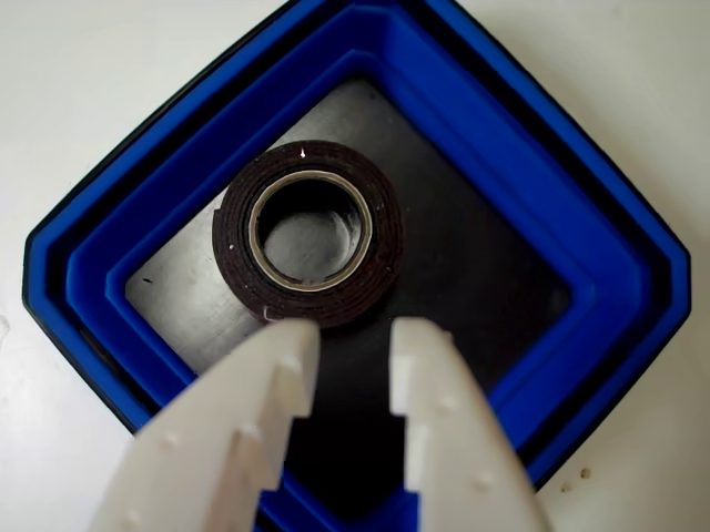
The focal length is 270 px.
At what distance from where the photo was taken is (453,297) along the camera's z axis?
0.534 ft

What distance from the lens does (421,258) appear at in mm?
162

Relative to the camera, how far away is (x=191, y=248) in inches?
6.19

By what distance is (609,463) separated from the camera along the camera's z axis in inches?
6.38

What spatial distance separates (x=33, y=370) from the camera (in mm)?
153

